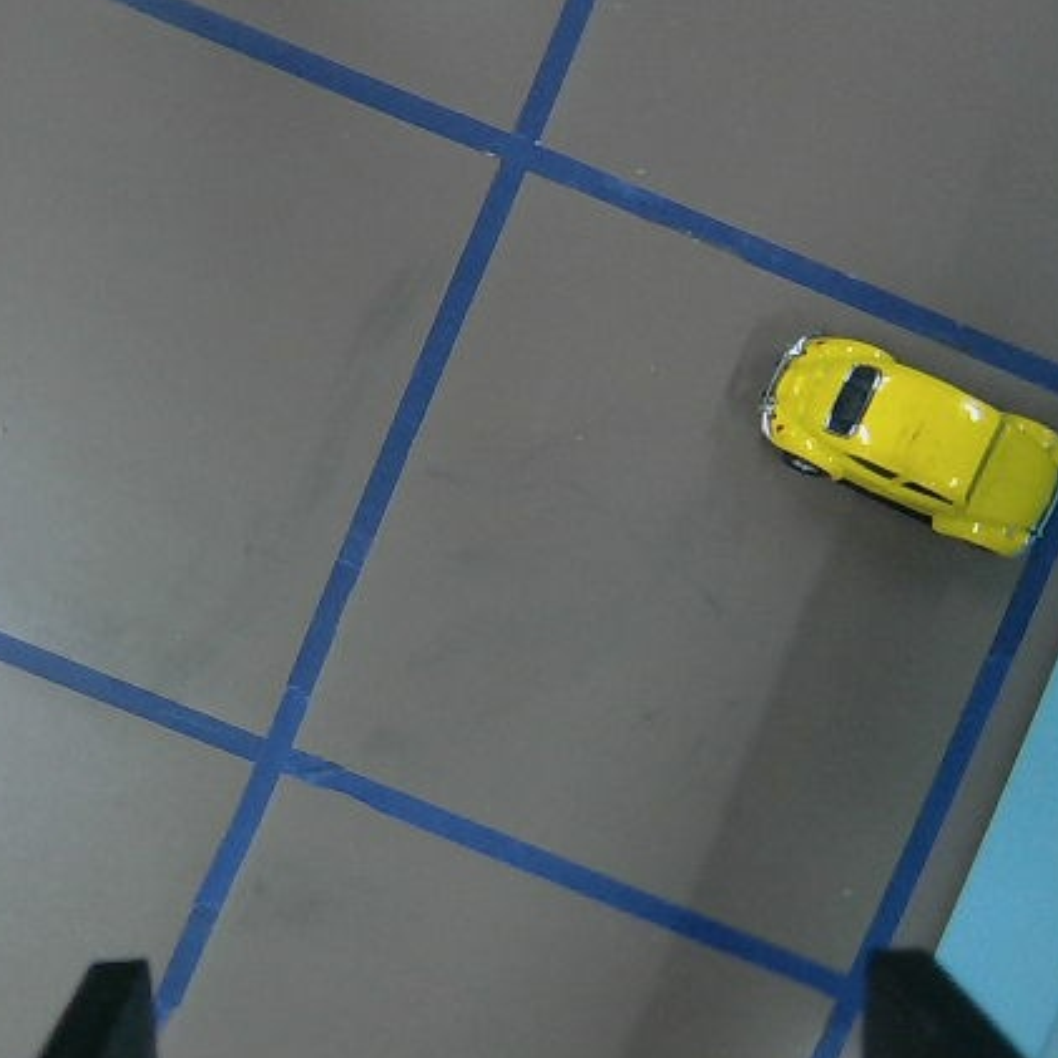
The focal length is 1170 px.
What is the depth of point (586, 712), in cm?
43.9
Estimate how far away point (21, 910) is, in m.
0.441
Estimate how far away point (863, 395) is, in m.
0.402
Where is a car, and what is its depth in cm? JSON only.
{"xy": [853, 415], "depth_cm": 40.2}
